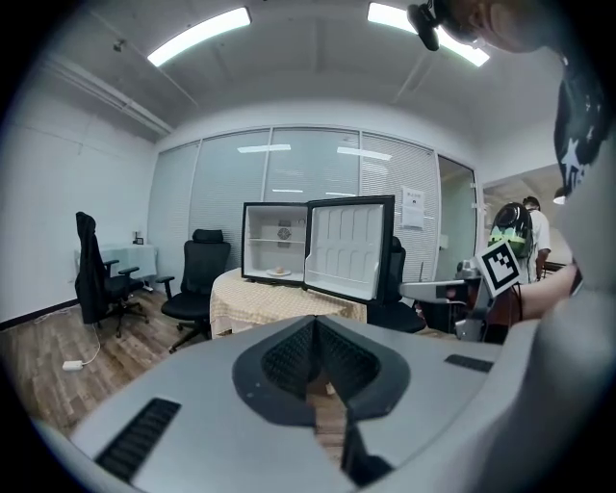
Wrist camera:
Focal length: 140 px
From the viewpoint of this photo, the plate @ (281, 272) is 3 feet away.
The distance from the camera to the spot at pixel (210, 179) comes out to 5 feet.
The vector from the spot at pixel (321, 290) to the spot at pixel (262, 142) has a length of 6 feet.
